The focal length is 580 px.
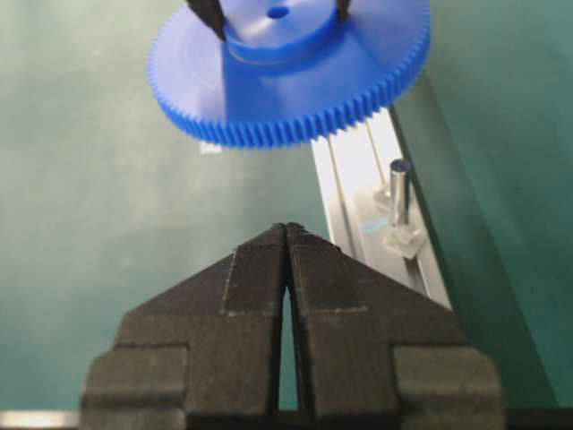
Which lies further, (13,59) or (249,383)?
(13,59)

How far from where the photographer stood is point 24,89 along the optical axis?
0.54 m

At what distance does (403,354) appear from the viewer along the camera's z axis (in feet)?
0.27

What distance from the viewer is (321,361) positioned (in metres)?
0.09

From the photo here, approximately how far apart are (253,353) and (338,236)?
0.920 feet

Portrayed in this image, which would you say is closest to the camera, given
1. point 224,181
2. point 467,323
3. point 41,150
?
point 467,323

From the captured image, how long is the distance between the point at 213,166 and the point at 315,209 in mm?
92

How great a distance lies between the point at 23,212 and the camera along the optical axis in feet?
1.48

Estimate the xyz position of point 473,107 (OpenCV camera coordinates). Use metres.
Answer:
(0.142, -0.086, 0.434)

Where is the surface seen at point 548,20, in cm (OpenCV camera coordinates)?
(21.7, -16.6, 47.5)

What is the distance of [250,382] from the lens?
0.08 metres

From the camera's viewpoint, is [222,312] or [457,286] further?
[457,286]

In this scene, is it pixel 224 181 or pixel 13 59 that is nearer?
pixel 224 181

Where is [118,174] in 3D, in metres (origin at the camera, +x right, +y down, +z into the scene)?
(-0.129, -0.039, 0.458)

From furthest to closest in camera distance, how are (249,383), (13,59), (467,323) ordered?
1. (13,59)
2. (467,323)
3. (249,383)

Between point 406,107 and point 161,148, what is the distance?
0.640ft

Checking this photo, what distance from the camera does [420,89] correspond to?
454 mm

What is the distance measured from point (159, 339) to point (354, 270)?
45 mm

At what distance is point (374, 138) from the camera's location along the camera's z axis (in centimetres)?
40.3

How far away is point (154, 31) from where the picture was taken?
0.56 metres

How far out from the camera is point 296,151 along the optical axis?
438 mm

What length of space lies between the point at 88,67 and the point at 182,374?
1.715 feet
